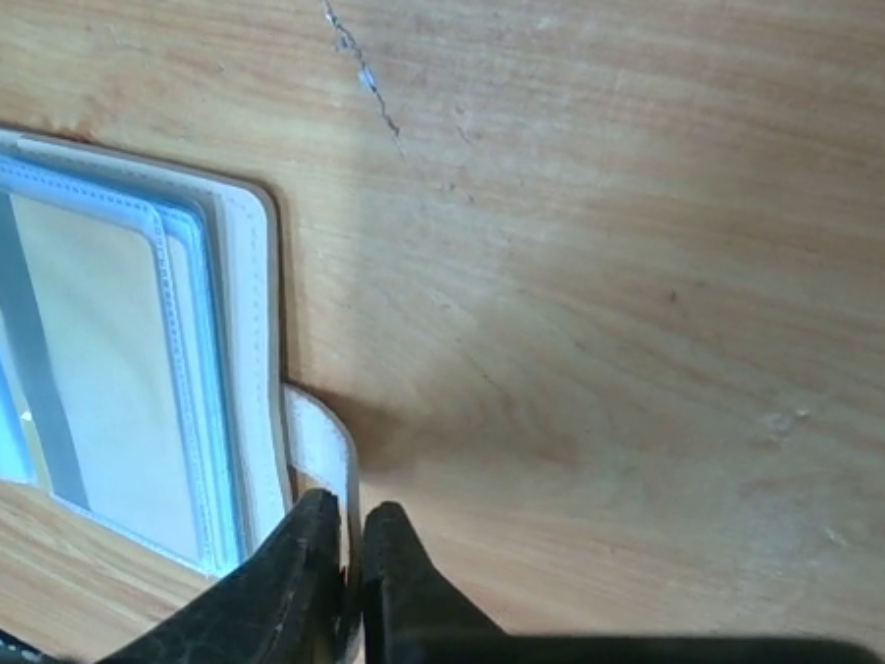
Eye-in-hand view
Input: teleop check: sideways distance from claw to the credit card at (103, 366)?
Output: Best guess: 5 cm left.
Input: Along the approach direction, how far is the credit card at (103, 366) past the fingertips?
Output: Still 4 cm.
